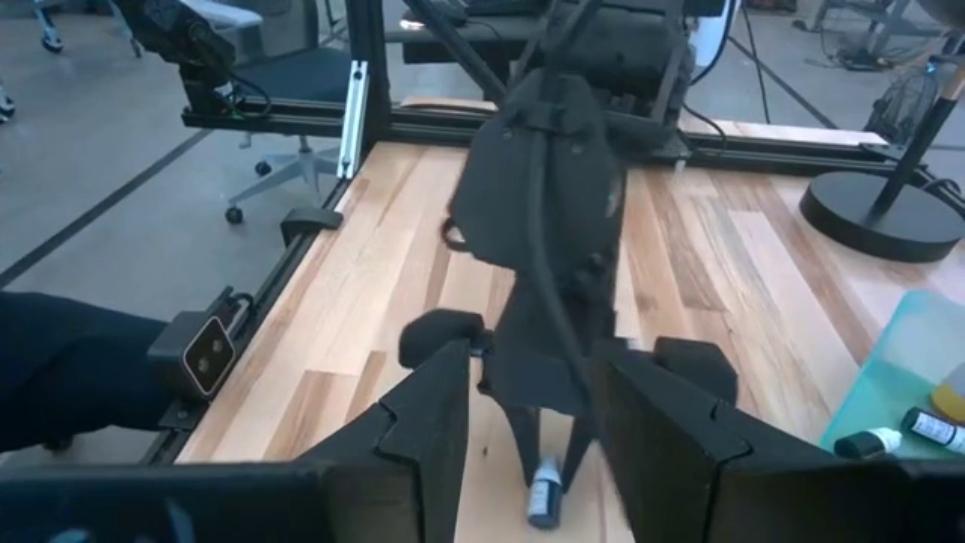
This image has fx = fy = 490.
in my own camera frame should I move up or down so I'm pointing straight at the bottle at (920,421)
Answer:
down
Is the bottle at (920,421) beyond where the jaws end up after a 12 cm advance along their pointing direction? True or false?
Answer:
true
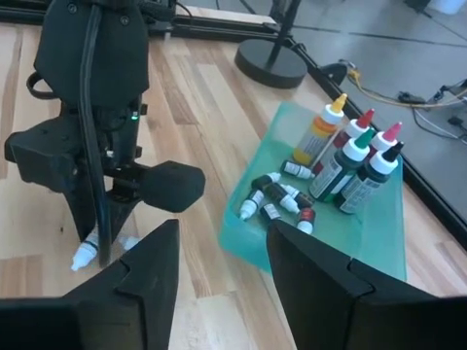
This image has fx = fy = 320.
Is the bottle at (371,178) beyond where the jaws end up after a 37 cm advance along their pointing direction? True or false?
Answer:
false
